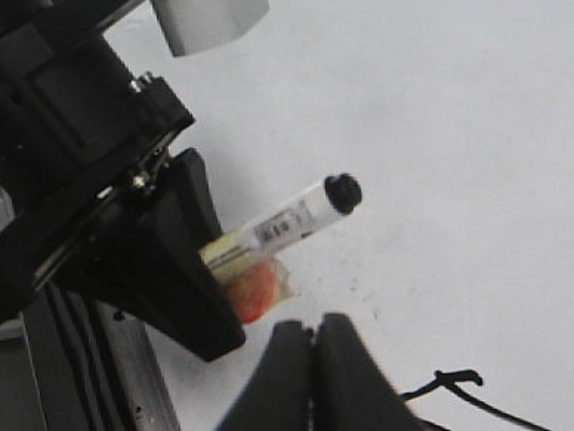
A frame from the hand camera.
Of pixel (x=17, y=384) and pixel (x=376, y=286), the more remote from the camera is pixel (x=17, y=384).
Along the camera's viewing axis, pixel (x=376, y=393) is eighty-nine millimetres out.
Seen from the camera, of pixel (x=185, y=67) and pixel (x=407, y=28) the further one is pixel (x=185, y=67).
From the lens, pixel (x=153, y=425) is about three hundred sixty-two millimetres away.
Along the camera's viewing axis, pixel (x=287, y=137) is four hundred eight millimetres out.
The Euclidean distance from pixel (x=185, y=67) to pixel (x=407, y=28) measures one hundred fifty-four millimetres.
